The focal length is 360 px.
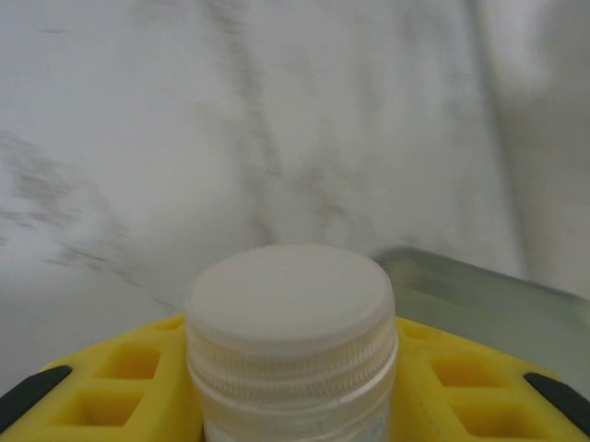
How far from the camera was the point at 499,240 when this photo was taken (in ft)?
1.58

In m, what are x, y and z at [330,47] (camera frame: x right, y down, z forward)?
(0.025, -0.117, 0.243)

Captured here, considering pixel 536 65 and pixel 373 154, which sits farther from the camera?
pixel 536 65

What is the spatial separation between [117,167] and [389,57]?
0.21m

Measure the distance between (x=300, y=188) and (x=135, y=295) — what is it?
126 millimetres

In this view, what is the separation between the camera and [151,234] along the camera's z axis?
202 millimetres

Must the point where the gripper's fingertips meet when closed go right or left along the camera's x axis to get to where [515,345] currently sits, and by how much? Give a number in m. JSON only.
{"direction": "right", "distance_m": 0.124}

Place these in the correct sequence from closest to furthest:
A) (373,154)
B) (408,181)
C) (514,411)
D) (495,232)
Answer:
(514,411) → (373,154) → (408,181) → (495,232)

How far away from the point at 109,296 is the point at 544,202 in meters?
0.53

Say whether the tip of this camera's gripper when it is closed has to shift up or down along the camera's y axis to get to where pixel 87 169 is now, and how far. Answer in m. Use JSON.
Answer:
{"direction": "up", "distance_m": 0.054}

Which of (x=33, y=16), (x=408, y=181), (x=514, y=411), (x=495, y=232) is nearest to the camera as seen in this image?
(x=514, y=411)

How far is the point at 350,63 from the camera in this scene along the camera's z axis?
0.26 meters

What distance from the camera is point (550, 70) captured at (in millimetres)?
346

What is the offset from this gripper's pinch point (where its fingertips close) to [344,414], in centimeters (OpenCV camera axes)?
(0.8, 0.4, -3.4)

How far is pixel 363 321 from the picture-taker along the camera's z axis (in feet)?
0.20

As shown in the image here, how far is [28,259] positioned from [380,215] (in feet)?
0.82

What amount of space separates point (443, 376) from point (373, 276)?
0.02m

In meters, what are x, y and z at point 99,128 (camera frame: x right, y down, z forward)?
(-0.095, -0.044, 0.174)

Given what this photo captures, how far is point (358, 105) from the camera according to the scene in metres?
0.27

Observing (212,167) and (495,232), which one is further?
(495,232)

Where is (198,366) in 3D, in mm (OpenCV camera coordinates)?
(-17, 26, 63)

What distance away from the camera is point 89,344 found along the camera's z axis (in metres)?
0.20

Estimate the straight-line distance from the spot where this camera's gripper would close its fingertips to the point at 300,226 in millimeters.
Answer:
173

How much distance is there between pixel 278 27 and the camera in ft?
0.71

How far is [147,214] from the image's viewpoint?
19.9 cm

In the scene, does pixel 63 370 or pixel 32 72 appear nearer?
pixel 63 370

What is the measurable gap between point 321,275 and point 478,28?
37.0 cm
